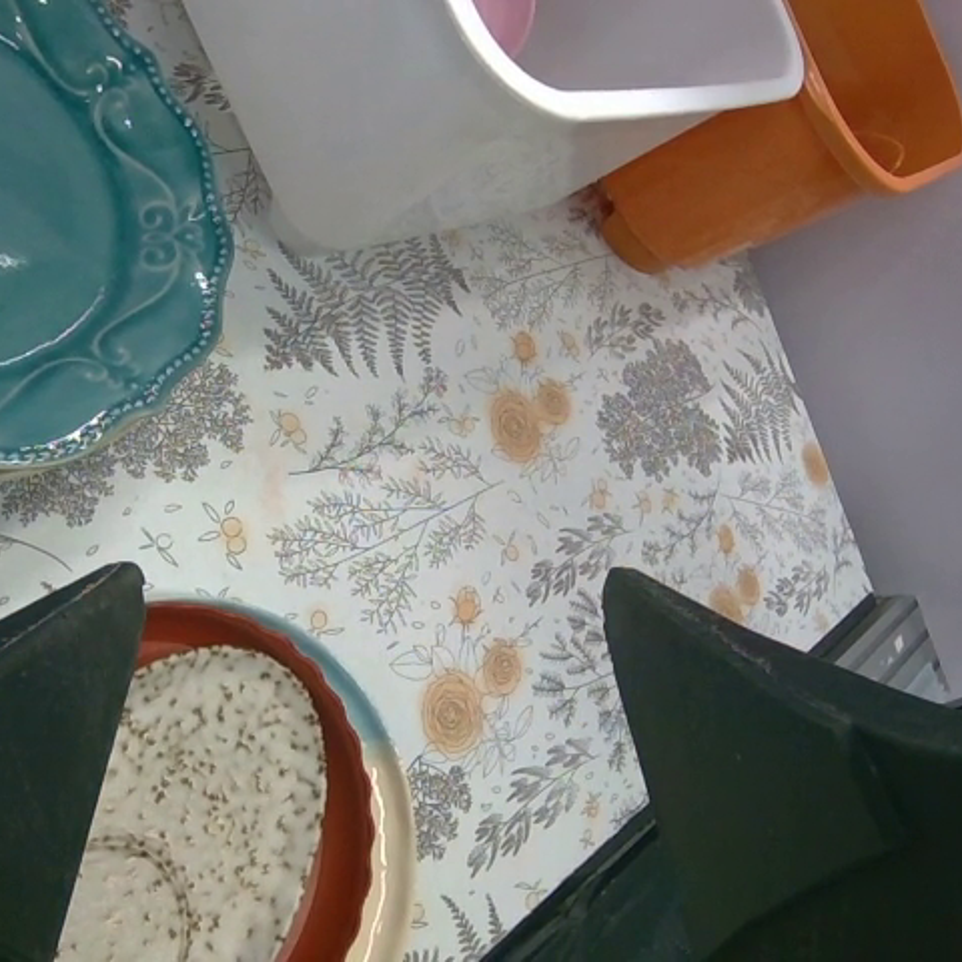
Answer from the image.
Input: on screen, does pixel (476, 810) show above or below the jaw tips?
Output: Below.
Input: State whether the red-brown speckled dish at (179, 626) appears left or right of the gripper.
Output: Left.
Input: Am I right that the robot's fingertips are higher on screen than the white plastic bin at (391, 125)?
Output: No.
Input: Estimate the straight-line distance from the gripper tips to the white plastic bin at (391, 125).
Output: 21.5 cm.
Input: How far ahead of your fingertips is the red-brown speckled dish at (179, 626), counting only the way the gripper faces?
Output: 6.9 cm.
